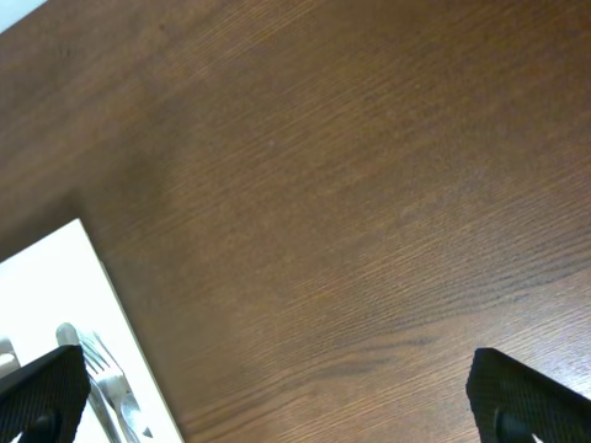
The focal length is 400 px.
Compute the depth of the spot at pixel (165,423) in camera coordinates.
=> ~0.28 meters.
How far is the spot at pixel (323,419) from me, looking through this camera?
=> ~0.31 meters.
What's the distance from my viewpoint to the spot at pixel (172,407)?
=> ~0.33 meters.
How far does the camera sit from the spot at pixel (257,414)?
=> ~0.32 meters.
